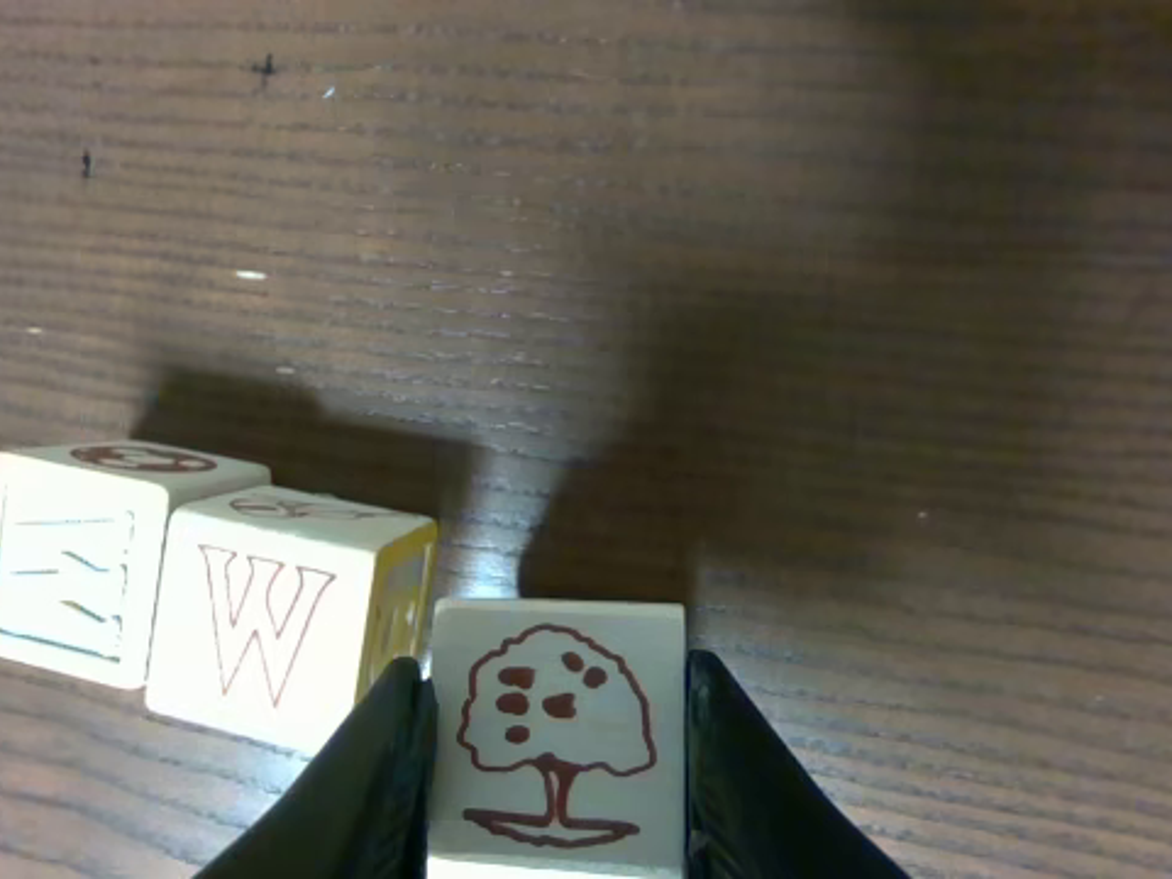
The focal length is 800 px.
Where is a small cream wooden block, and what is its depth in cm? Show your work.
Position in the image: (557, 672)
Endpoints: (438, 739), (682, 739)
Size in the image = 682 − 438 = 244 px
Physical size ≈ 2.7 cm
Distance = focal length × physical size ÷ size in the image = 800 × 2.7 ÷ 244 = 8.9 cm
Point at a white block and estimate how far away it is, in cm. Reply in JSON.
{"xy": [296, 570], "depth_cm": 10.6}
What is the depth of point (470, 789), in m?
0.085
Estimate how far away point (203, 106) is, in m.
0.138
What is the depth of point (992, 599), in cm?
12.0
